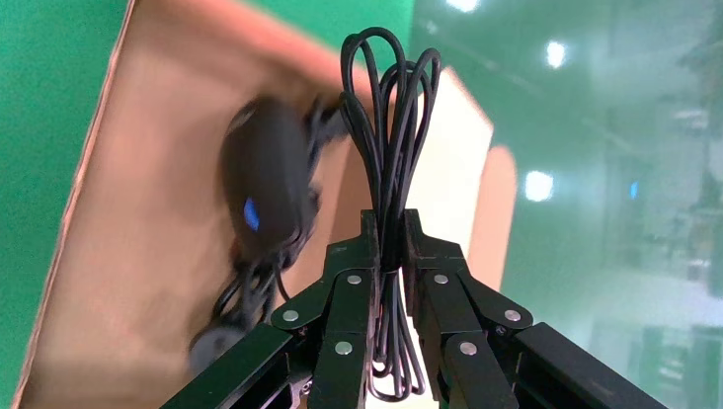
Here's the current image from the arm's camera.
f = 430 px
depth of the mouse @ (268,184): 22.9 centimeters
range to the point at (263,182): 22.9 centimeters
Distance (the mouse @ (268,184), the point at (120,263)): 8.1 centimeters
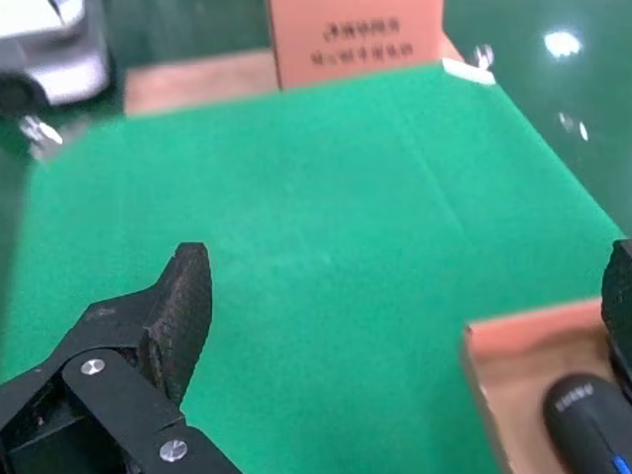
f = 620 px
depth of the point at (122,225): 57.9 centimeters
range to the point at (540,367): 43.2 centimeters
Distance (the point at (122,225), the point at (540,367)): 38.2 centimeters
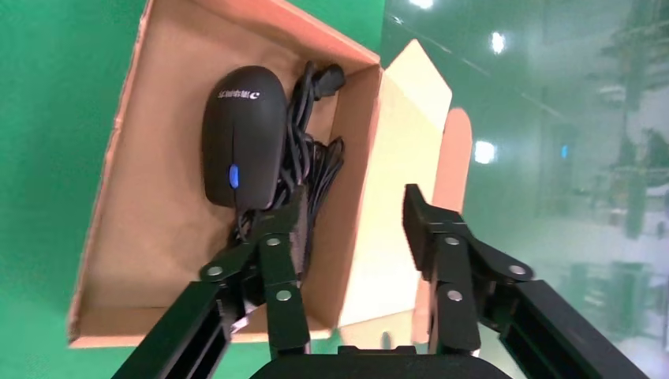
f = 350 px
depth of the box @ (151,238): 19.9 centimeters
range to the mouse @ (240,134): 20.4 centimeters
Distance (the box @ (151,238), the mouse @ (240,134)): 7.9 centimeters
